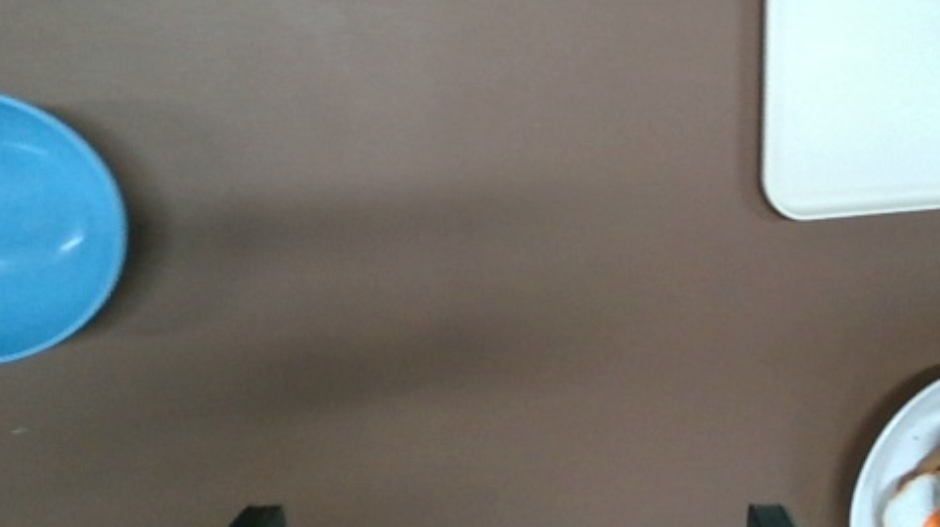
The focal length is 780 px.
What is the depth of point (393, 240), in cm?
47.9
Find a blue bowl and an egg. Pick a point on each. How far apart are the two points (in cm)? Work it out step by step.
Blue bowl: at (23, 220), depth ≈ 40.5 cm
Egg: at (912, 511), depth ≈ 61.2 cm
Gap across the image ≈ 60.3 cm
Depth gap = 61.2 − 40.5 = 20.7 cm
Straight-line distance = √(gap across the image² + depth gap²) = √(60.3² + 20.7²) = 63.8 cm
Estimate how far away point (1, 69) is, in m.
0.402
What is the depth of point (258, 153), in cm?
44.7
